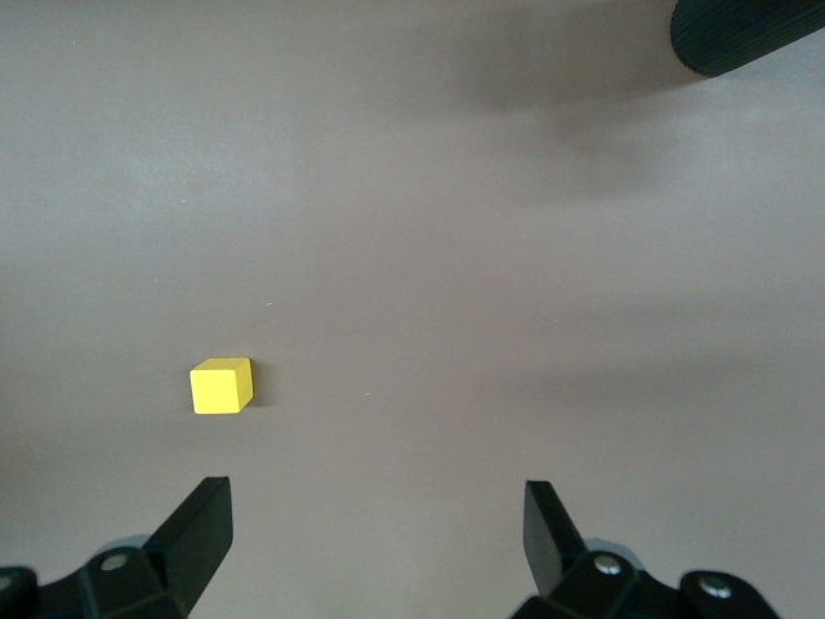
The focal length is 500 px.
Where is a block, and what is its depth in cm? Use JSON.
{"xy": [221, 387], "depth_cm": 52.7}
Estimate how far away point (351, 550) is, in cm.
61.9
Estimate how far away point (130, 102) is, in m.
0.523
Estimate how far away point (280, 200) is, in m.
0.540
